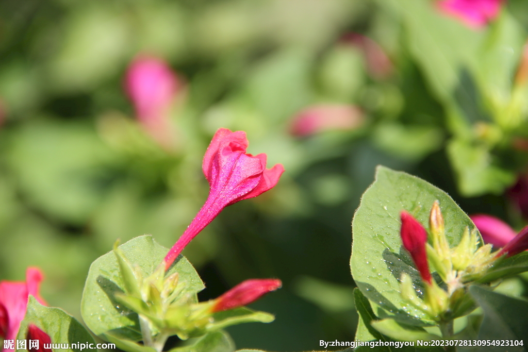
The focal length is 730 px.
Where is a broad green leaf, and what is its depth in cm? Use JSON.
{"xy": [386, 240], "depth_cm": 20.5}
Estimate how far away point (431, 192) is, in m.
0.208
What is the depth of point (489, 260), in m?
0.198
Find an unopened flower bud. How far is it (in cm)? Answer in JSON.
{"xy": [415, 244], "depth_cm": 18.9}
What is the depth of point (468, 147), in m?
0.281
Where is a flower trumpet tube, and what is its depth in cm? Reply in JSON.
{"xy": [227, 182], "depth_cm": 21.3}
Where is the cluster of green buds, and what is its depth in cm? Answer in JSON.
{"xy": [443, 264], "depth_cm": 19.7}
